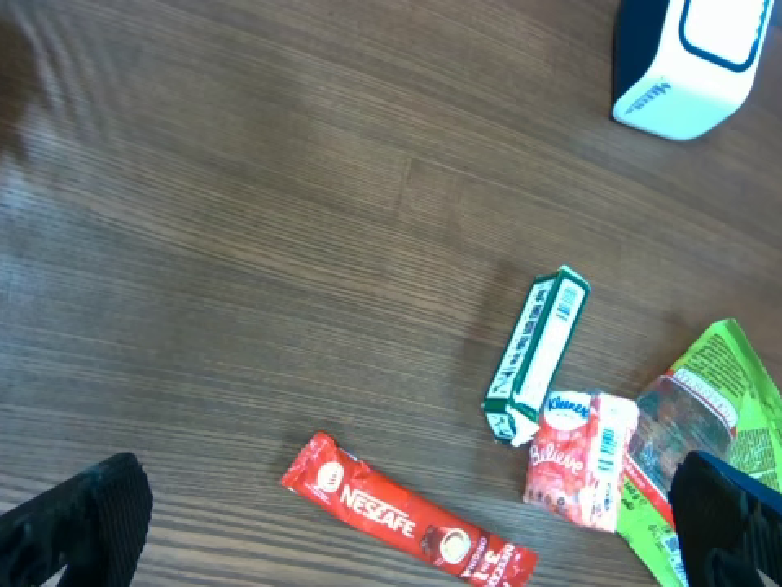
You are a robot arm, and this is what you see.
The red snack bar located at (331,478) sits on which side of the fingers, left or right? Hmm, left.
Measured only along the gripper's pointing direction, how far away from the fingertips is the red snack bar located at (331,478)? 5.2 inches along the approach axis.
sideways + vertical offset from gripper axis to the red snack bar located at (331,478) Move 1.7 inches left and 5.3 inches down.
